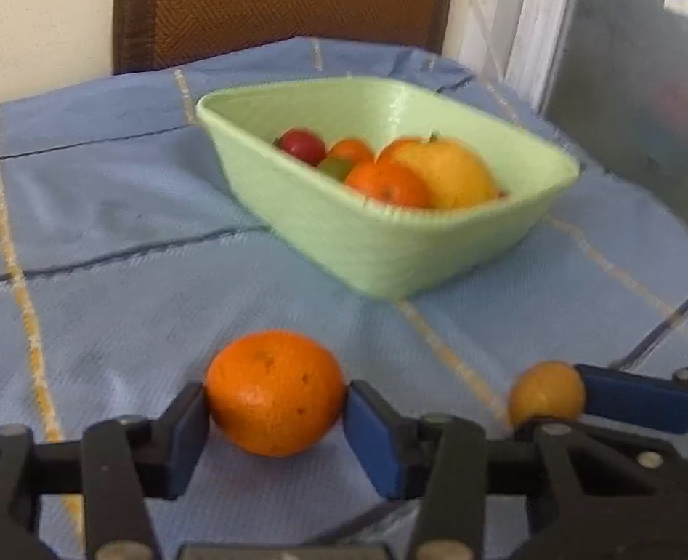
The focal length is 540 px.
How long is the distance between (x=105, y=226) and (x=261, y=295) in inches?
3.69

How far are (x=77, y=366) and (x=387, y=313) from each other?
0.129 metres

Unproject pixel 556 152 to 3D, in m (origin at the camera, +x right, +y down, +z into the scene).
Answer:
(0.127, -0.074, 0.299)

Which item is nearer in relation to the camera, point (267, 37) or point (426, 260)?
point (426, 260)

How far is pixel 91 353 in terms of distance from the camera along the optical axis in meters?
0.183

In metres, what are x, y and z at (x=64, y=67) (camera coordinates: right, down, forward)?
(-0.236, -0.183, 0.394)

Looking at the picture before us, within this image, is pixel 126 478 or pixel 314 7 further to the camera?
pixel 314 7

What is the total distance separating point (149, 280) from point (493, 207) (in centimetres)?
14.9

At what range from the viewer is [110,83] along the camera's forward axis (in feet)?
1.263

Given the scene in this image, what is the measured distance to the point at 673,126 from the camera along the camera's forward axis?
460 millimetres

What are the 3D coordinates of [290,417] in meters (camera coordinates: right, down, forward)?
(-0.014, 0.037, 0.141)

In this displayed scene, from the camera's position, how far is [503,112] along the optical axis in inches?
20.09

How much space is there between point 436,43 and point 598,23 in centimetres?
19.7

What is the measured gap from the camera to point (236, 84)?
0.418 meters

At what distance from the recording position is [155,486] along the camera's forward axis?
0.098 meters

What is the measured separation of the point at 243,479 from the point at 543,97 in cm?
56.8

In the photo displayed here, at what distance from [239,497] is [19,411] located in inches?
3.15

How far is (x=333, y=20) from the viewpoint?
50.0 centimetres

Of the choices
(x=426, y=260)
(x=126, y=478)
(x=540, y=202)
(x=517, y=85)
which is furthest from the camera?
(x=517, y=85)

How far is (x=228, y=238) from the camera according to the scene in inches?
10.32

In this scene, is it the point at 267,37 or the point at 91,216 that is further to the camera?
the point at 267,37

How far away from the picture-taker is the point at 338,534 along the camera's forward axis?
14.6cm

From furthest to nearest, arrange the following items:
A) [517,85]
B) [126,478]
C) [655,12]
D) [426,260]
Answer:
[517,85] > [655,12] > [426,260] > [126,478]
